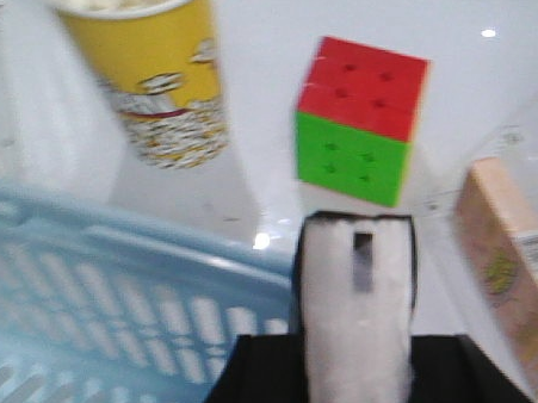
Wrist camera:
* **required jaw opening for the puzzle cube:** 9 cm.
